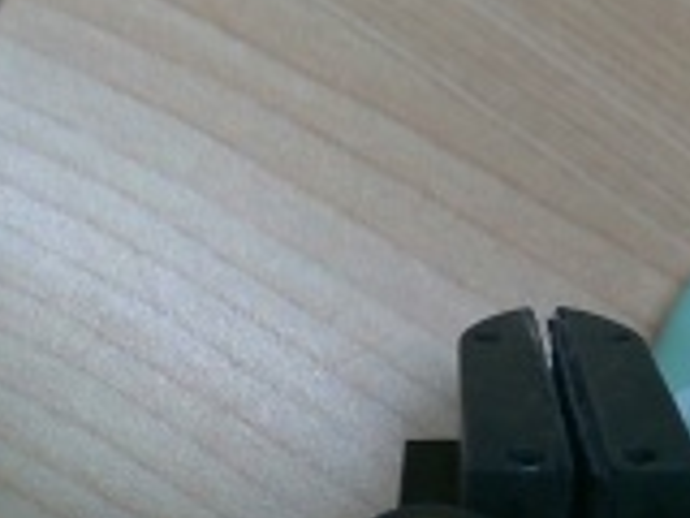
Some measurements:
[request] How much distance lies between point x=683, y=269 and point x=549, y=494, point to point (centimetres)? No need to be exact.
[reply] 7 centimeters
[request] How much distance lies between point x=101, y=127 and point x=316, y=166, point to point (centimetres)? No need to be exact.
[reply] 3 centimeters
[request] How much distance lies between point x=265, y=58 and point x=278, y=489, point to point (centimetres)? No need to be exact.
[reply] 6 centimeters
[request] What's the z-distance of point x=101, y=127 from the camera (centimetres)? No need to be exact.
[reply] 13 centimeters
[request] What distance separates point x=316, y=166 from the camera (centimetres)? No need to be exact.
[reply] 13 centimeters
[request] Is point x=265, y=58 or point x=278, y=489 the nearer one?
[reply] point x=278, y=489
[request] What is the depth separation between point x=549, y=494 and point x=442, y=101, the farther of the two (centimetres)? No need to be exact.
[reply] 6 centimeters
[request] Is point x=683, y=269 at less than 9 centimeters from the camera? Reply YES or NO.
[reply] NO
